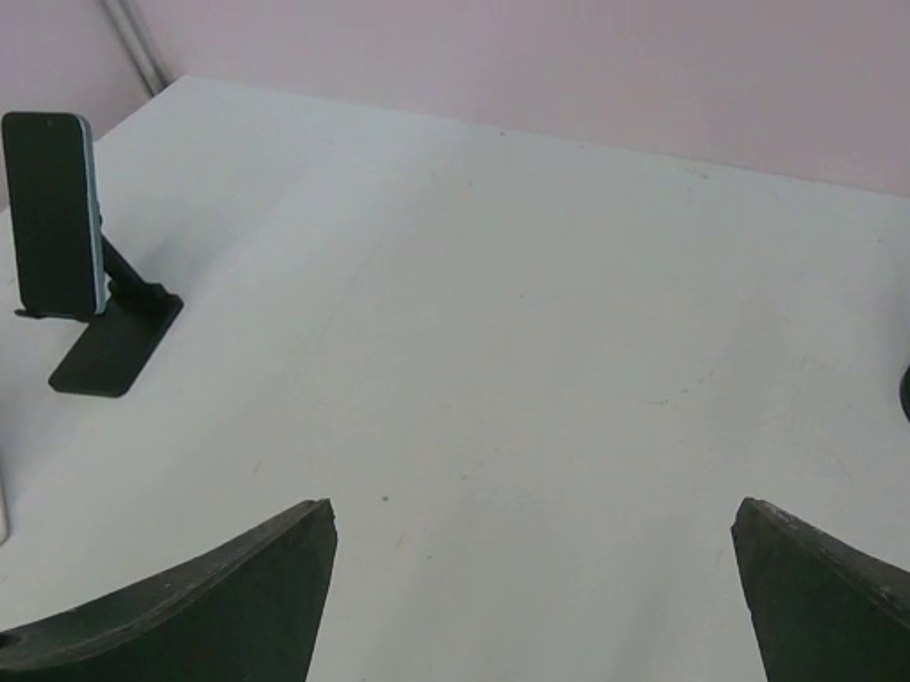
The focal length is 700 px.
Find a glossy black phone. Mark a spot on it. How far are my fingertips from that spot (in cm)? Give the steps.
Where the fingertips would meet: at (532, 513), depth: about 14.9 cm
Glossy black phone: at (49, 147), depth: about 49.9 cm
Ahead = object depth - fingertip depth = 49.9 - 14.9 = 35.0 cm
Right of the fingertips: about -35.2 cm
Down from the fingertips: about -22.4 cm
Distance = sqrt(ahead^2 + right^2 + down^2) = sqrt(35.0^2 + (-35.2)^2 + (-22.4)^2) = 54.5 cm
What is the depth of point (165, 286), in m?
0.64
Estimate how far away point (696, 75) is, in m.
0.62
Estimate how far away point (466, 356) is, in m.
0.55
